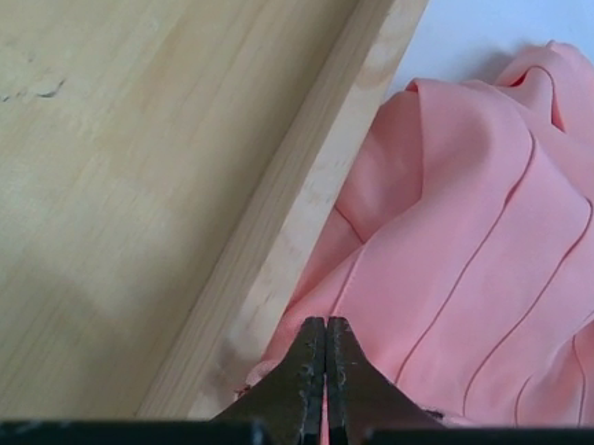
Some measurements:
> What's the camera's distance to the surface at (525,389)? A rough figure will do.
approx. 25 cm
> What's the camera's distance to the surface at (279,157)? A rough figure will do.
approx. 24 cm
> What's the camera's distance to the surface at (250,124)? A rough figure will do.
approx. 25 cm
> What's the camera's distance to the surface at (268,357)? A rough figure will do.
approx. 18 cm
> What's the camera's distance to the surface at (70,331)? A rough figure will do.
approx. 19 cm
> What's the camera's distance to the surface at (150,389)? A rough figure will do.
approx. 20 cm
